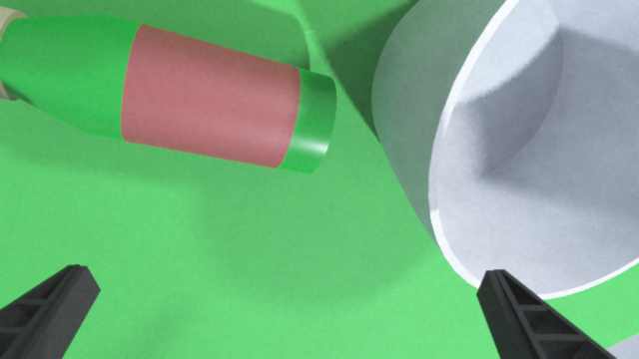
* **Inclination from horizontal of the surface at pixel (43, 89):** 24°
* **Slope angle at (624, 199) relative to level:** 82°
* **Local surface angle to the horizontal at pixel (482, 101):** 0°
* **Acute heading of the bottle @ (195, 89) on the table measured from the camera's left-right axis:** 17°
